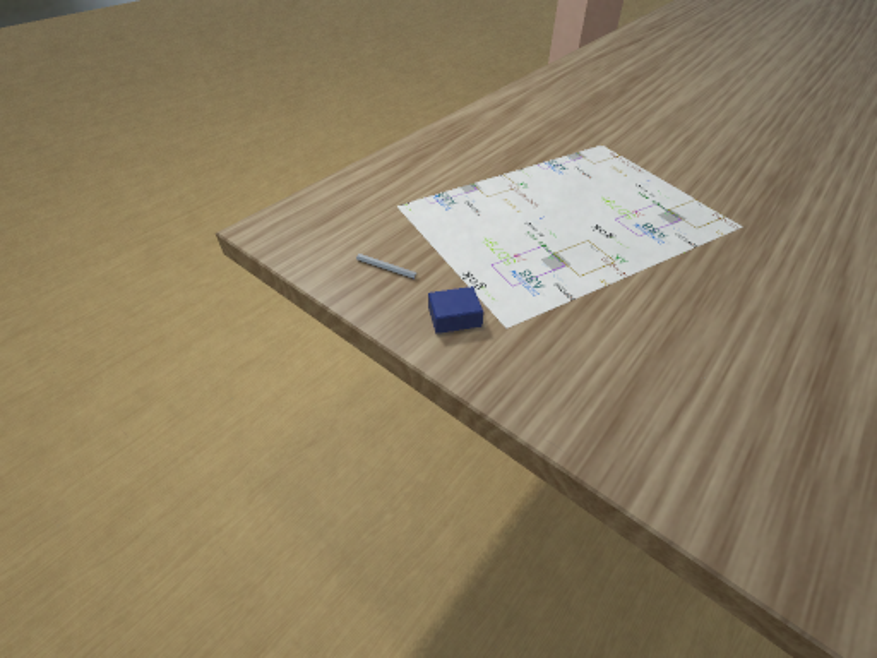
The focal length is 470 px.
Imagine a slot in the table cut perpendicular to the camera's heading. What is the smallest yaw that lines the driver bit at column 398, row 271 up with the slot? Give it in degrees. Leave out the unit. 27
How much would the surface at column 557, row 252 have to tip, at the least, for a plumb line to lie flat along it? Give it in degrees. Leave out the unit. 90
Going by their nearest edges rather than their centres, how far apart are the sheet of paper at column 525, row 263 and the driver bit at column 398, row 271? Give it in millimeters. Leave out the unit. 34
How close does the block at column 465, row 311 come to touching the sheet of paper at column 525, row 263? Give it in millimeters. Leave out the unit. 8
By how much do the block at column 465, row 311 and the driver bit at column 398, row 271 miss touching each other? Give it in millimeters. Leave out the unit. 38
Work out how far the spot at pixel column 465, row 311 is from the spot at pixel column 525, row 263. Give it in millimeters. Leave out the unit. 106
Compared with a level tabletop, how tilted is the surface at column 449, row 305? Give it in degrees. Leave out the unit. 1
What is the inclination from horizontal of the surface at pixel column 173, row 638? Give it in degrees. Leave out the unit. 0
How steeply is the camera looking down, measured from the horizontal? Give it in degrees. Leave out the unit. 47
